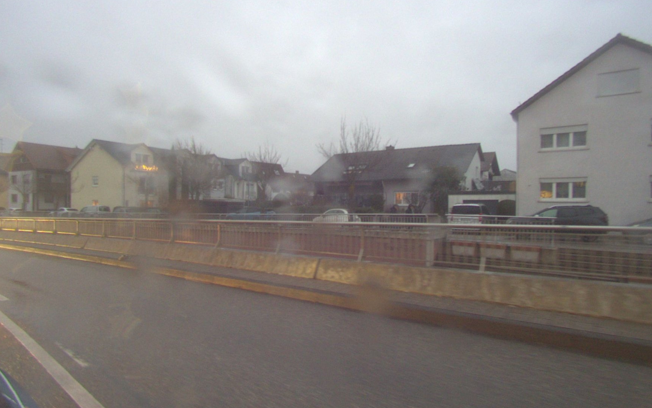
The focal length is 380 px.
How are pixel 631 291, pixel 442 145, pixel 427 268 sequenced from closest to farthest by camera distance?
1. pixel 631 291
2. pixel 427 268
3. pixel 442 145

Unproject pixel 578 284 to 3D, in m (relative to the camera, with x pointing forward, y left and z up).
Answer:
(11.63, -7.57, -2.35)

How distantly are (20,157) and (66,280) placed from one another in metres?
61.3

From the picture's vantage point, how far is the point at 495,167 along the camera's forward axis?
54.8m

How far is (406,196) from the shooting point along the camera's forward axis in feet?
115

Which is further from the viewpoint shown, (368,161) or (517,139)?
(517,139)

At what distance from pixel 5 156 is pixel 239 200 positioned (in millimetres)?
43106

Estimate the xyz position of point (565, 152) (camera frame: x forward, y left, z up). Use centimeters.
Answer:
(2128, -1314, 274)

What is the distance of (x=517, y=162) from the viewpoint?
22716 mm

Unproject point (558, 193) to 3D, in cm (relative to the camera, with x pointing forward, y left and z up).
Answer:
(2157, -1297, 59)

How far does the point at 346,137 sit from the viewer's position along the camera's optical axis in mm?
19961

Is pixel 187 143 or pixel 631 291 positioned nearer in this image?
pixel 631 291

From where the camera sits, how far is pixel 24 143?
5278 cm

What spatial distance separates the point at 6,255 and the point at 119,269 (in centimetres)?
662

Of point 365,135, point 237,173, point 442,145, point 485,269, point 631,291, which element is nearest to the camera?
point 631,291

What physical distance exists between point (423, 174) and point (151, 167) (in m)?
32.9

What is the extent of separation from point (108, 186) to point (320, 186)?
25.3 meters

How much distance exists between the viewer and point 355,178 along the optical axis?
1905 centimetres

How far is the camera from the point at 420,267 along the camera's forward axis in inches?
575

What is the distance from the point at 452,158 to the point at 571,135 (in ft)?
52.8

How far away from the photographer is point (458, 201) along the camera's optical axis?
28845 mm

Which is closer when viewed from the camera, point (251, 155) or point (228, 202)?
point (251, 155)

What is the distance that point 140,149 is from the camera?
4469 cm
